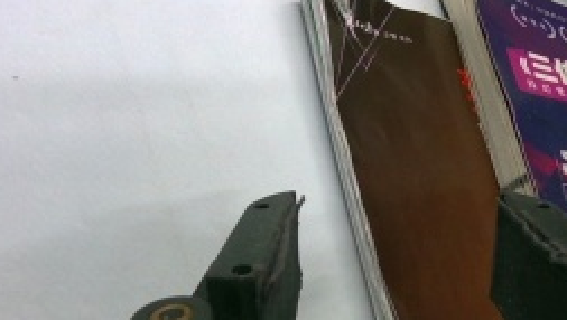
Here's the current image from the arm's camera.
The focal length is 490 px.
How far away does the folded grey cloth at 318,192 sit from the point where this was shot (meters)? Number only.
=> can't see any folded grey cloth
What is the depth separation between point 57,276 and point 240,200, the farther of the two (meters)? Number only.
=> 0.025
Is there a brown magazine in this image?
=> yes
